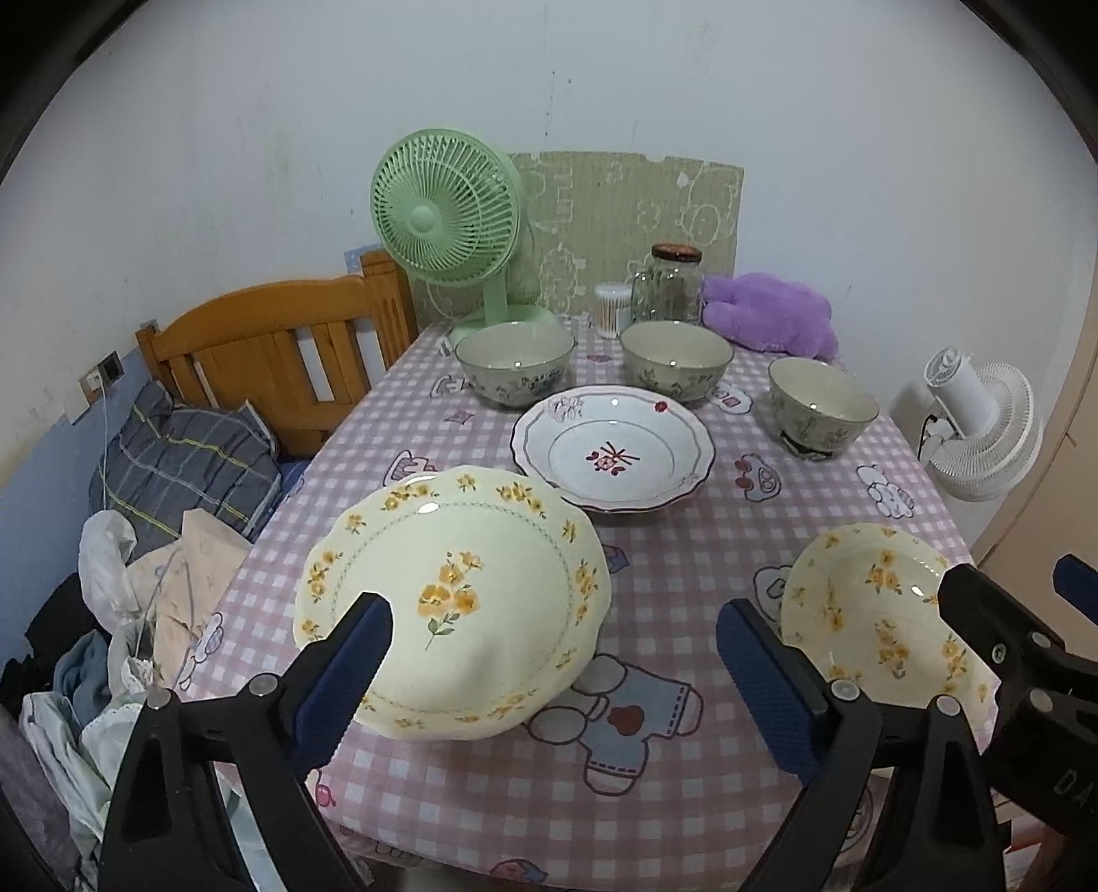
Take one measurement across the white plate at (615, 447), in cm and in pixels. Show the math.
Actual size ~ 17.7 cm
Edge pixels: (512, 448), (714, 448)
Size in pixels = 714 - 512 = 202 px
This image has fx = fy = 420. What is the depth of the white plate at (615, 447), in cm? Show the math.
Distance = focal length * actual size / size in pixels = 420 * 17.7 / 202 = 36.8 cm
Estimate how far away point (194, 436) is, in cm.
73.1
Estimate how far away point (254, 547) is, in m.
0.320
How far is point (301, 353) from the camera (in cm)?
78.7
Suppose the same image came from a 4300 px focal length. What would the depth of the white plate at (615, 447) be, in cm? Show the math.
Distance = focal length * actual size / size in pixels = 4300 * 17.7 / 202 = 376.8 cm
